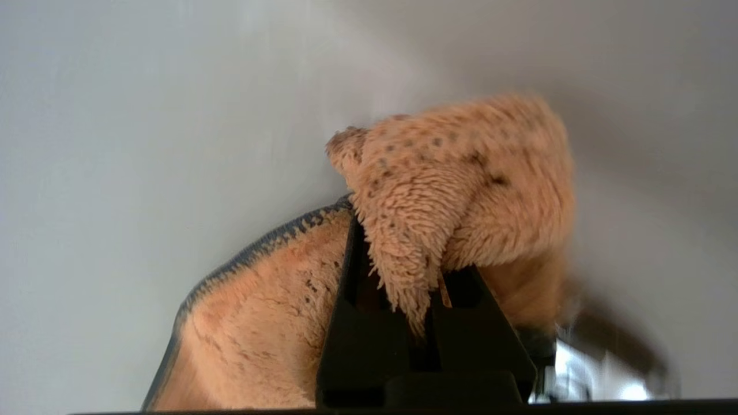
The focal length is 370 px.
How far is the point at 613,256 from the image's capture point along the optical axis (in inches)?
5.47

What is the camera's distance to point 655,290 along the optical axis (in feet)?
0.452

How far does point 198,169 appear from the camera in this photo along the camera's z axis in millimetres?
146

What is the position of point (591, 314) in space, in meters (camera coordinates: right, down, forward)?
(0.084, 0.041, 0.141)

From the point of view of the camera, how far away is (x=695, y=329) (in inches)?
5.38

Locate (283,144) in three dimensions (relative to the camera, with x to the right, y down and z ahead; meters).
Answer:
(-0.034, -0.025, 0.143)

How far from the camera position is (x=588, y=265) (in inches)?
5.59

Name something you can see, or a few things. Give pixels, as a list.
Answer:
- tan fuzzy towel (450, 184)

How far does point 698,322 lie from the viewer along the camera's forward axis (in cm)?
13.6

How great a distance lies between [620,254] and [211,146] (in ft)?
0.528

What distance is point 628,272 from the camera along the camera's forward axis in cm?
13.9

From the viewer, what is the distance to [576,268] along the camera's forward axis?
0.142 meters
